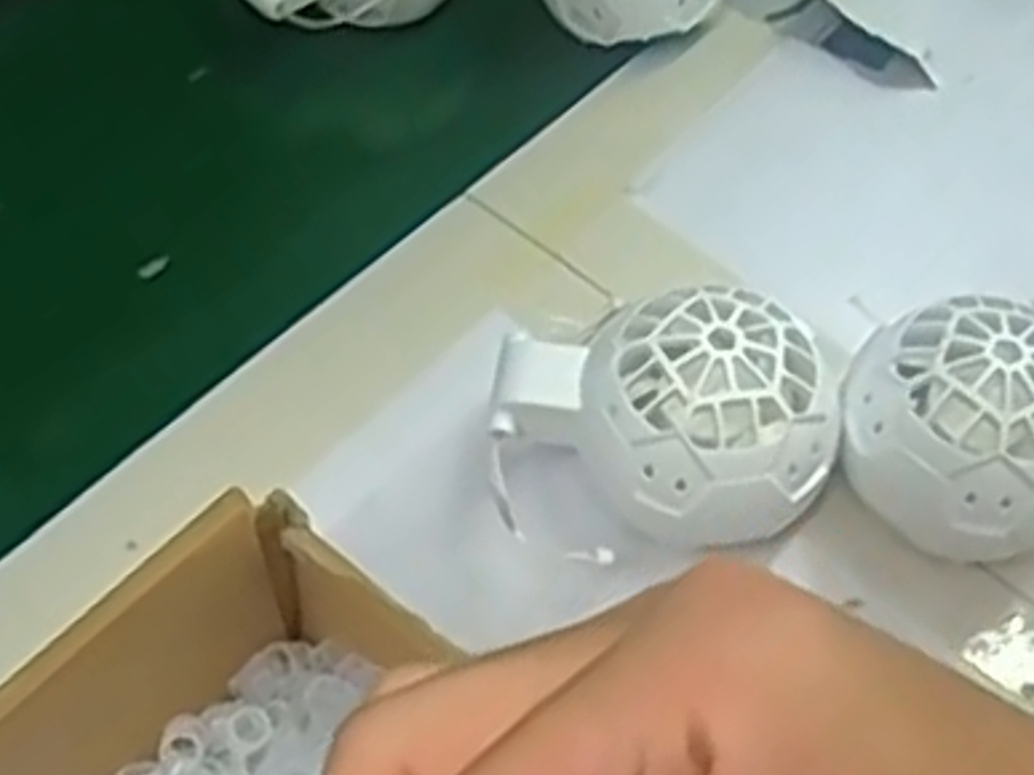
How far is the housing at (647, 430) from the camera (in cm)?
35.9
